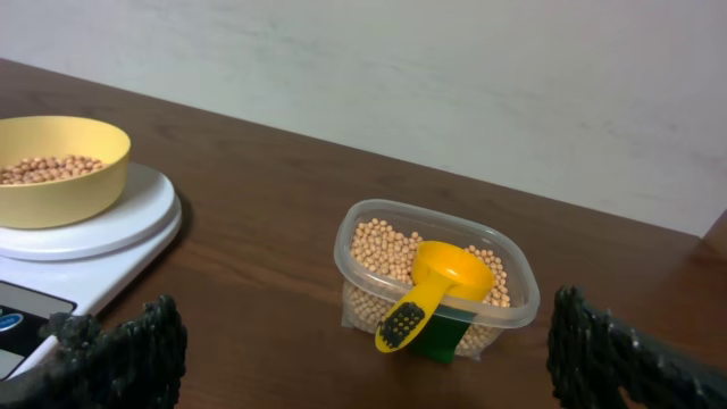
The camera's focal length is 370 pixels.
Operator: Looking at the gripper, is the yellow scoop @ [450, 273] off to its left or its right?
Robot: Right.
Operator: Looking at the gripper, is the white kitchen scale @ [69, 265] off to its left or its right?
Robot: Left.
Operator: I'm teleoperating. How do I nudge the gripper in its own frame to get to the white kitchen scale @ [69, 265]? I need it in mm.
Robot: Left 217mm, then down 84mm, then forward 154mm.
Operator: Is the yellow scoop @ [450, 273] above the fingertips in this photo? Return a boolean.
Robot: True.
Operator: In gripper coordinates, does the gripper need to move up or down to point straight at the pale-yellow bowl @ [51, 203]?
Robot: Down.
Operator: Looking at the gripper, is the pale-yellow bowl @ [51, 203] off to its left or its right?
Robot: Left.
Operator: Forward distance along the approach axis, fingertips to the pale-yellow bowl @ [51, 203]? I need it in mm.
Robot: About 156mm.
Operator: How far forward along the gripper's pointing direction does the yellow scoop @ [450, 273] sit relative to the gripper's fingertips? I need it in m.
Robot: About 0.169m.
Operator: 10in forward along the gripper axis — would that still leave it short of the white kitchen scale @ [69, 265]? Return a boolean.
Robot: False
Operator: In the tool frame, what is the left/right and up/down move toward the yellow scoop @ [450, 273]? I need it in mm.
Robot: Right 70mm, then down 100mm.
